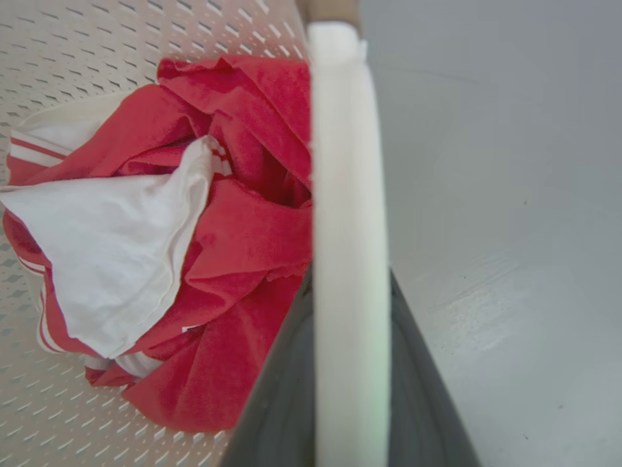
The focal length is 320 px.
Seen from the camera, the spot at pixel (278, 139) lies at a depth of 16.7 cm.
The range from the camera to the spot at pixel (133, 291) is 17.8 cm.
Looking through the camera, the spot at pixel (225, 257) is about 16.2 cm away.
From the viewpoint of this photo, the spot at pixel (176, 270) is 17.3 cm away.
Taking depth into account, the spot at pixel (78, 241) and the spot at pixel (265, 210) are 10.7 cm apart.
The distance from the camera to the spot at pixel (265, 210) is 16.3 cm.
